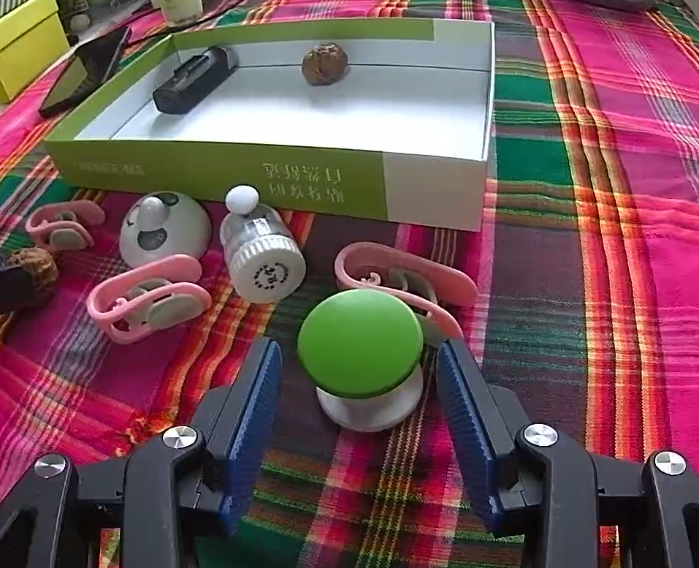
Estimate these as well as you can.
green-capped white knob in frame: yes
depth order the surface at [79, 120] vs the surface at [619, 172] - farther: surface at [79, 120]
